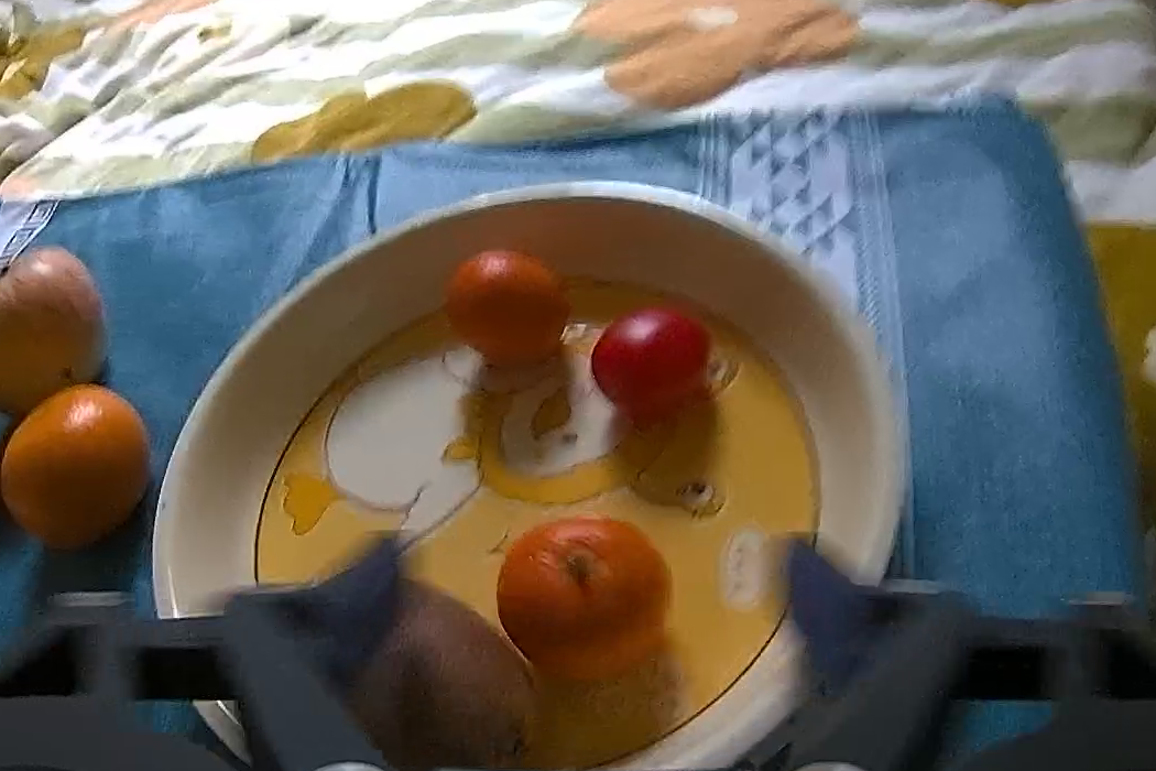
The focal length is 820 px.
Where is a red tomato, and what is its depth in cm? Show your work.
Location: (652, 358)
Edges: (605, 395), (701, 326)
Size in the image = √((701 − 605)² + (395 − 326)²) = 118 px
Actual size ≈ 3.3 cm
Depth = focal length × actual size ÷ size in the image = 820 × 3.3 ÷ 118 = 22.9 cm
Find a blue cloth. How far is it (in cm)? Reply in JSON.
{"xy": [963, 259], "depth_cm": 25.3}
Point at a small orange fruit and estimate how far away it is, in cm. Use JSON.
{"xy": [77, 457], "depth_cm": 23.0}
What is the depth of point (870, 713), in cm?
6.8
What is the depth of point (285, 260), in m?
0.337
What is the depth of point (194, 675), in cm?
8.1
